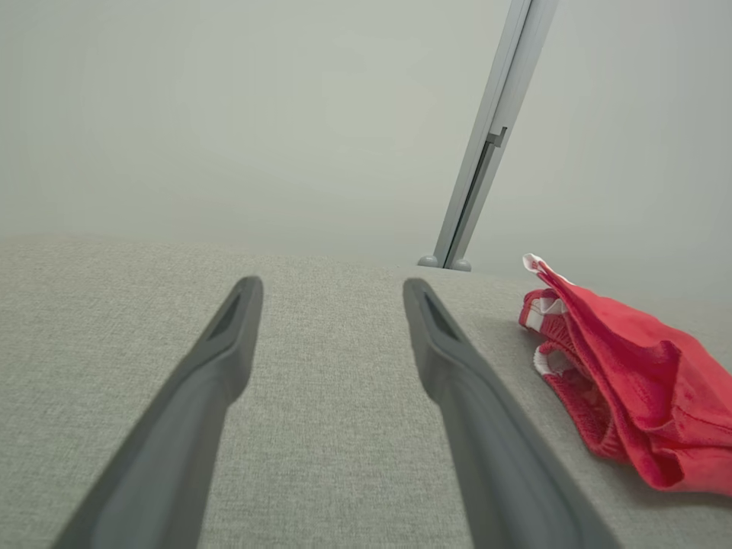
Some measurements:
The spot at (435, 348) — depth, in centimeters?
About 8.1 centimeters.
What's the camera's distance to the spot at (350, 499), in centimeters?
18.9 centimeters or so.
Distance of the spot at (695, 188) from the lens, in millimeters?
That's 717 millimeters.
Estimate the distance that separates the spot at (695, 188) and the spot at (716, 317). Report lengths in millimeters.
About 381 millimeters apart.
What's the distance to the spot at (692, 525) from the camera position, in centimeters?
Estimated at 21.1 centimeters.
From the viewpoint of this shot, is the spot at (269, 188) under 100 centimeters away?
yes
